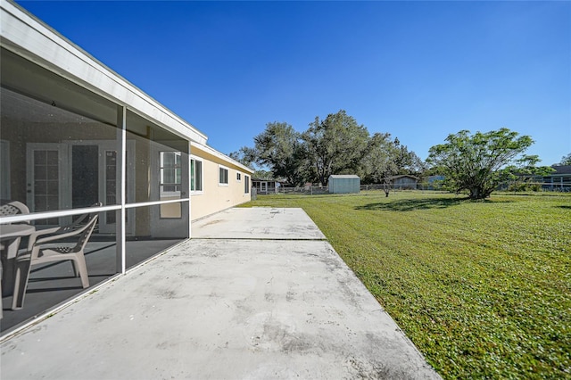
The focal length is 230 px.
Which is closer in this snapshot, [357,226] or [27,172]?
[27,172]

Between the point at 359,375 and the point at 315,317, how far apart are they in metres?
0.71

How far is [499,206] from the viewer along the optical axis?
10.2 meters

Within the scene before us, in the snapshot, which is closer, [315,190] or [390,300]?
[390,300]

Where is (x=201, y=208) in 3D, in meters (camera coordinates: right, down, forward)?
(-2.89, 0.63, 7.83)

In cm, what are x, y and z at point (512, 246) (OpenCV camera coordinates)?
(473, 118, 476)

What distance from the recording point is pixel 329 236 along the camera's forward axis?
567cm

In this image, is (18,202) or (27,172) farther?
(27,172)

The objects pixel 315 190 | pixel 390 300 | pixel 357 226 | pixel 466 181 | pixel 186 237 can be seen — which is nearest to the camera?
pixel 390 300

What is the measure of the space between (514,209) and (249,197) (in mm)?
15626

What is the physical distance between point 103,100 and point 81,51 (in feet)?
3.25

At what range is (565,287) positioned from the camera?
2.85m

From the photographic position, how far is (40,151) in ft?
12.6

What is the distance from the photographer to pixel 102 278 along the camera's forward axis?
291 centimetres

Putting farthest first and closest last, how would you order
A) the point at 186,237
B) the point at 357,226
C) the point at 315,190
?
the point at 315,190, the point at 357,226, the point at 186,237

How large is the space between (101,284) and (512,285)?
5.16 meters

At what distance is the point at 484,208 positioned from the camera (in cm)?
996

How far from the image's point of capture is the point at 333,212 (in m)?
10.8

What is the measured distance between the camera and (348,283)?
292cm

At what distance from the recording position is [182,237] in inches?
201

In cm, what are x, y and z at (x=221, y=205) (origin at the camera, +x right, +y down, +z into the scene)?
(-293, 72, 1049)

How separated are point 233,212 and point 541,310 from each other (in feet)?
30.2

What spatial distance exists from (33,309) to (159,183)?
3.67 meters
